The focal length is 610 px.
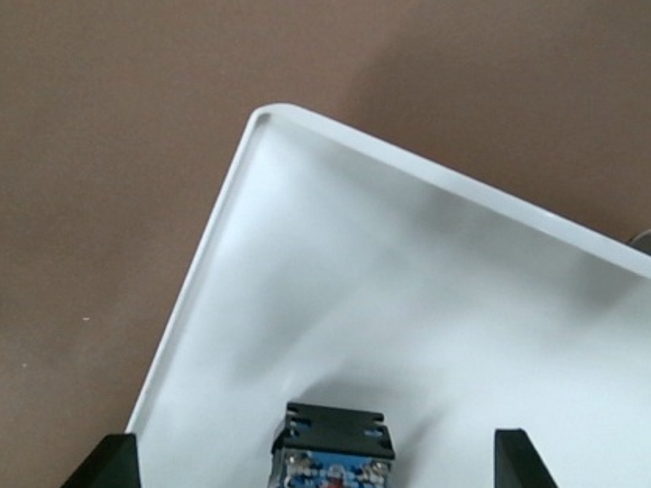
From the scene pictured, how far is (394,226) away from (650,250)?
12.6 cm

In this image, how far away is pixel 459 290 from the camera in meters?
0.225

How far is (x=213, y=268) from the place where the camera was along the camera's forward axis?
21.1 cm

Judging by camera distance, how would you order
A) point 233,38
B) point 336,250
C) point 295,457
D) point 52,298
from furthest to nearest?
point 52,298, point 233,38, point 336,250, point 295,457

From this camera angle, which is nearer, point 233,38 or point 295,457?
point 295,457

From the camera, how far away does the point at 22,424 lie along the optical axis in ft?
0.907

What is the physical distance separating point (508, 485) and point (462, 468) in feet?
0.357

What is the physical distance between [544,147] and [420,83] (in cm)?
6.1

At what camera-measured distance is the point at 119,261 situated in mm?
263

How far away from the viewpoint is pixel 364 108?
0.253 meters

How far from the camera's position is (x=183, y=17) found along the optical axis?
9.58 inches

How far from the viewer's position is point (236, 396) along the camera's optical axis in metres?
0.227

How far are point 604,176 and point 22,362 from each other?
0.882 ft

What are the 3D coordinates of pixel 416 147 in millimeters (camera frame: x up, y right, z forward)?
(42, 39, 257)

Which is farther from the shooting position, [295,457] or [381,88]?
[381,88]

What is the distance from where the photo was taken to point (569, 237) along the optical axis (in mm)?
131

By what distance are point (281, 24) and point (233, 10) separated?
2.0 cm

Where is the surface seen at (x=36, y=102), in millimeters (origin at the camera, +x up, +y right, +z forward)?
(58, -117, 249)

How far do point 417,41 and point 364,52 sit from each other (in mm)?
23

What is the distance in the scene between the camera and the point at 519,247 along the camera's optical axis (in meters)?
0.219

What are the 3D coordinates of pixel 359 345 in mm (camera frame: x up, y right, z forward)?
(-38, 13, 227)

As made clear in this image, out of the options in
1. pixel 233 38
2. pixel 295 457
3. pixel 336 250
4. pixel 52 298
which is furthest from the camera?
pixel 52 298

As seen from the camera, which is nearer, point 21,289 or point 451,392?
point 451,392
